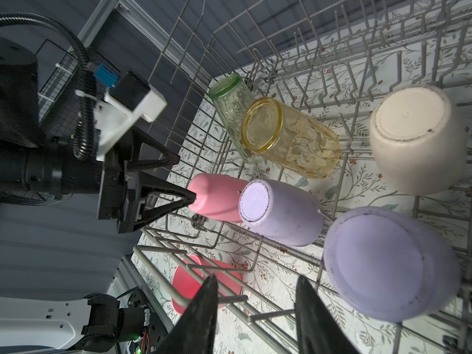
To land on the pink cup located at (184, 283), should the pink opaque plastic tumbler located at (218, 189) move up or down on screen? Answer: Down
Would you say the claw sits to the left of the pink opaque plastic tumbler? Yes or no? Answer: No
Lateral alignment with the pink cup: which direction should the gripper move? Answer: Left
